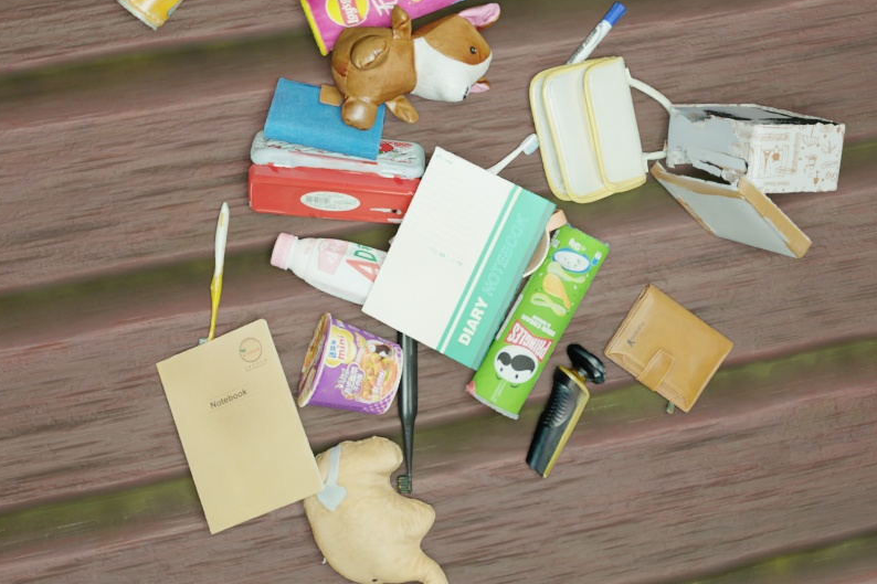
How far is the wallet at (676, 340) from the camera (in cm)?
125.0
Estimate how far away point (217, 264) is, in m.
1.19
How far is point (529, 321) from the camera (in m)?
1.18
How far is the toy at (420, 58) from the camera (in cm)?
115.3
